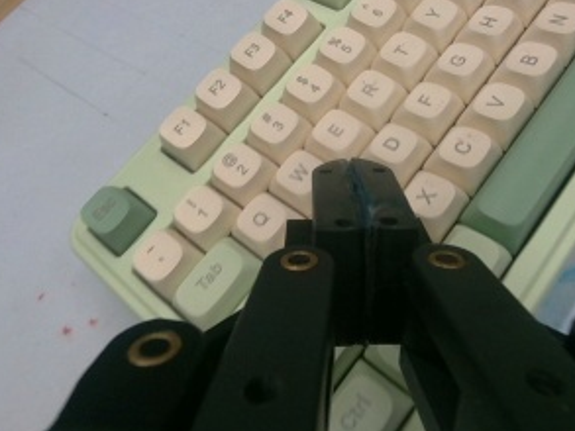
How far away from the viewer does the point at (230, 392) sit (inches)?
2.1 inches.
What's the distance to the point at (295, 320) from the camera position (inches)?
2.6 inches.
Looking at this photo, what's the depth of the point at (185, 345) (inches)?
2.5 inches.
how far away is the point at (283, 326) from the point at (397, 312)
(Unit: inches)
1.5 inches.
